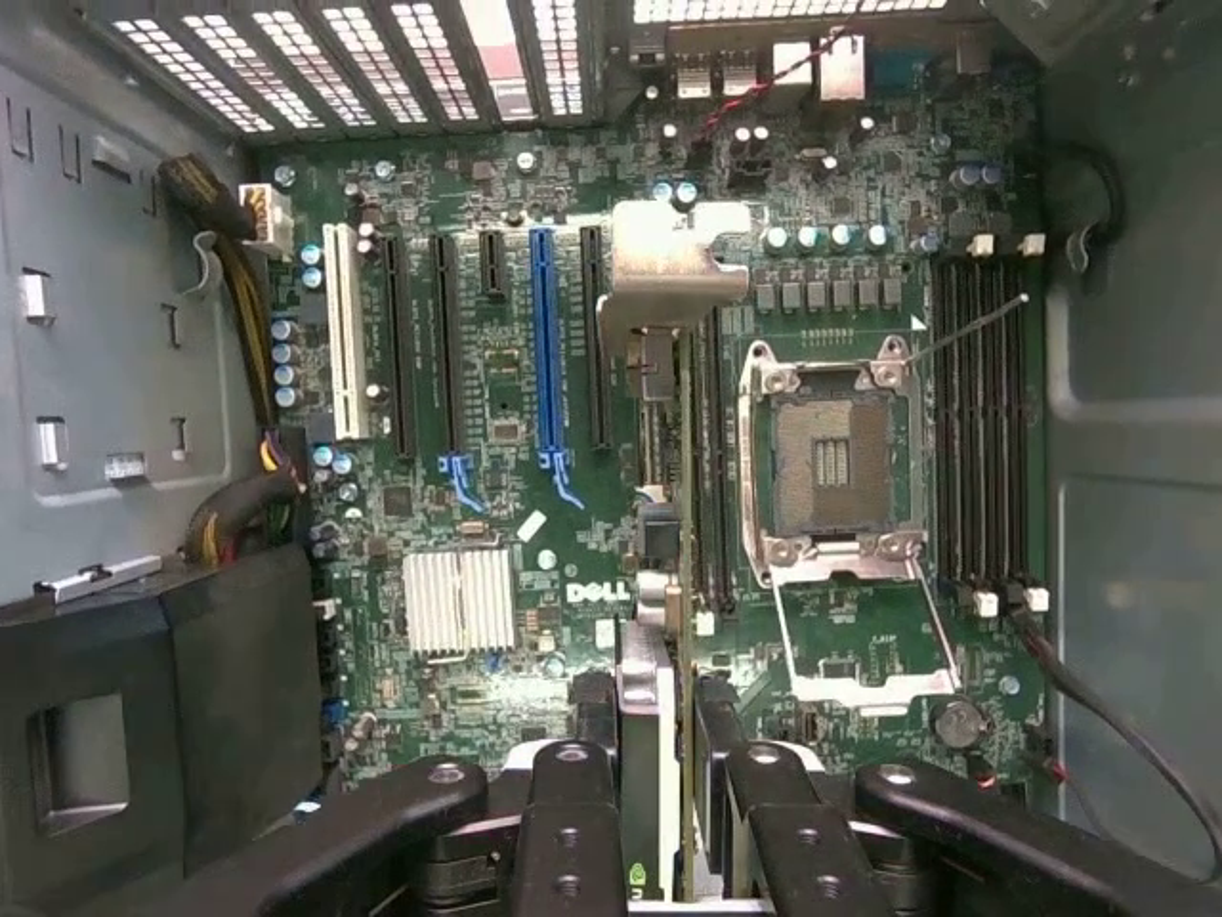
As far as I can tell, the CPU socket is 32 cm from the camera.
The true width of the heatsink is 4 cm.
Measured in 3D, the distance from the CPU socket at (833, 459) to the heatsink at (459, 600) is 17 cm.
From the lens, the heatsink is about 31 cm away.
